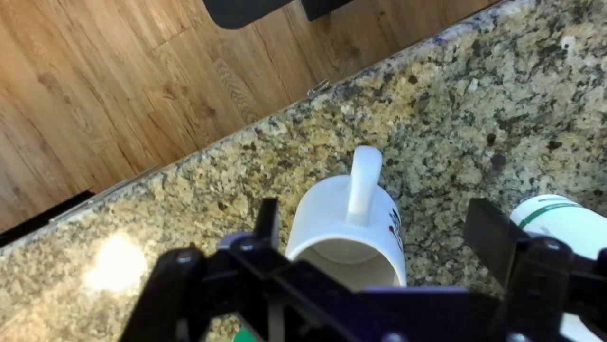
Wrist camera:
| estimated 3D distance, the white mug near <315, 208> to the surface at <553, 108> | 20.7 cm |
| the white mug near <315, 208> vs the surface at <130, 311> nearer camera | The white mug near <315, 208> |
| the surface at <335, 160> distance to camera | 31.9 cm |
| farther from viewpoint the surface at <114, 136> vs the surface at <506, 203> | The surface at <114, 136> |
